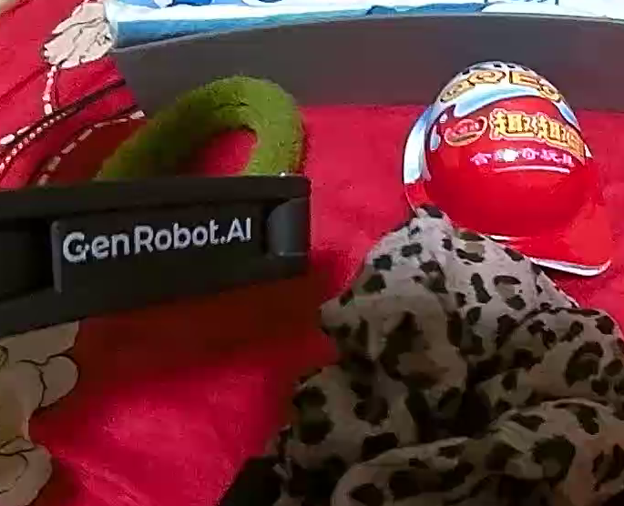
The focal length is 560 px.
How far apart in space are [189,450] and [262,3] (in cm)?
22.3

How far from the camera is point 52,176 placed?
0.215m

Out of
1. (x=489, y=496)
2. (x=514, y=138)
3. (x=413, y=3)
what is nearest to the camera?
(x=489, y=496)

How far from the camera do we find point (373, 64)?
0.186 m

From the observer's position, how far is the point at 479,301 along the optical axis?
0.307 ft

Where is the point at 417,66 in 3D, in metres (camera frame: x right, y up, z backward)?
(0.033, 0.064, -0.182)

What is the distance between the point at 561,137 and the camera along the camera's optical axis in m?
0.126

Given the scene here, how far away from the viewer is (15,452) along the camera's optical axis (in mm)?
150

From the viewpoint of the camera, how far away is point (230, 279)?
9.5cm

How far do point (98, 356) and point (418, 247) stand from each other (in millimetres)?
109

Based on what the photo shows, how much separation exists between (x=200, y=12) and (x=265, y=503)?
0.170 meters

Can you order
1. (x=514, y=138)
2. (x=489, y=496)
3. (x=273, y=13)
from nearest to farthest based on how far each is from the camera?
(x=489, y=496) → (x=514, y=138) → (x=273, y=13)

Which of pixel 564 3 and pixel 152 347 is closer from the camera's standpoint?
pixel 152 347

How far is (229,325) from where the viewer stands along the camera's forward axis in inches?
6.01

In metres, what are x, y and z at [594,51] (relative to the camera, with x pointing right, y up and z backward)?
(0.086, 0.068, -0.155)

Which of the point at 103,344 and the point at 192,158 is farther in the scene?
the point at 192,158

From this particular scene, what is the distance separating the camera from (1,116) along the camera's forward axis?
248 millimetres

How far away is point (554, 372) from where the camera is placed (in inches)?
3.46

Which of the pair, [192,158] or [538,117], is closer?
[538,117]

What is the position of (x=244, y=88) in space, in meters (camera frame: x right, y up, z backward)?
(-0.026, 0.059, -0.196)

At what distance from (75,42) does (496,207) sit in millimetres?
256

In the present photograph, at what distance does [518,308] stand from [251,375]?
7.3 centimetres

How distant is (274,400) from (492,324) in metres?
0.063
